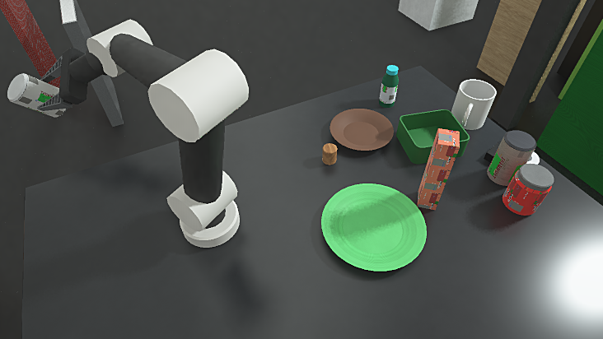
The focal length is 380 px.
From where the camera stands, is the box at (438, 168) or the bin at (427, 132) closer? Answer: the box
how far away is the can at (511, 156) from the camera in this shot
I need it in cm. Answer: 82.3 cm
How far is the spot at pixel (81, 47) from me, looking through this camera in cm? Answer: 208.0 cm
